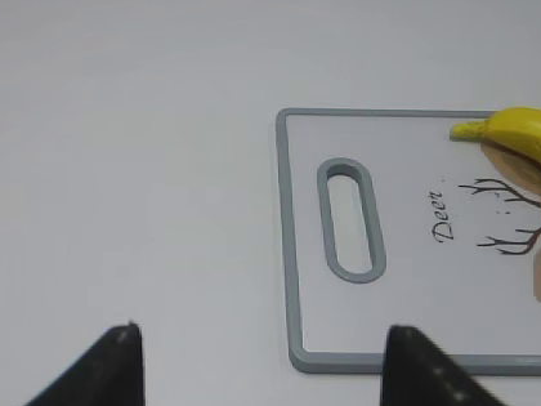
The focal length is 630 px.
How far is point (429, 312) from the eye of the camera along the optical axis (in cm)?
40.0

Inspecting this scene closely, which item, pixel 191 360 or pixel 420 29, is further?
pixel 420 29

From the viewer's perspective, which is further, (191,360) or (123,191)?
(123,191)

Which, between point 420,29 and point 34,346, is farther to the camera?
point 420,29

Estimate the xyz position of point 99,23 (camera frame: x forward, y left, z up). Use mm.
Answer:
(602, 163, 171)

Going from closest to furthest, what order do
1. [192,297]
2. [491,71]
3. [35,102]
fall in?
[192,297] < [35,102] < [491,71]

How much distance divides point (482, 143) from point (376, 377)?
224 millimetres

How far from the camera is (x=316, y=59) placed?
576 millimetres

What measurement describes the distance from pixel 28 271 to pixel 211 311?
124 millimetres

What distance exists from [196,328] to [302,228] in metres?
0.104

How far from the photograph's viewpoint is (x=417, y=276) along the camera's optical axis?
0.418m

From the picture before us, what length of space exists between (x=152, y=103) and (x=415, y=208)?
0.232 m

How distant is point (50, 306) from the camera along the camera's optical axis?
15.51 inches

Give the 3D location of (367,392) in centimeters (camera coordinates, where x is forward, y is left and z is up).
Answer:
(36.7, -5.6, -10.9)

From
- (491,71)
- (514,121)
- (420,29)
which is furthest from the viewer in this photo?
(420,29)

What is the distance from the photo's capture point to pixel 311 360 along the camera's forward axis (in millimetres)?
371

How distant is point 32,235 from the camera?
0.430 meters

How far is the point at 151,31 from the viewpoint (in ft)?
1.954

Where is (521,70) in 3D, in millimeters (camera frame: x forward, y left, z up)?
(577, -224, 119)

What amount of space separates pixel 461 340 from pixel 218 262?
161 millimetres

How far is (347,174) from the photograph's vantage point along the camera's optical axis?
1.579ft

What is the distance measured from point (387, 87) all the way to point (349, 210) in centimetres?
15.1

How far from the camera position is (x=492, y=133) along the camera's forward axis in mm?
494
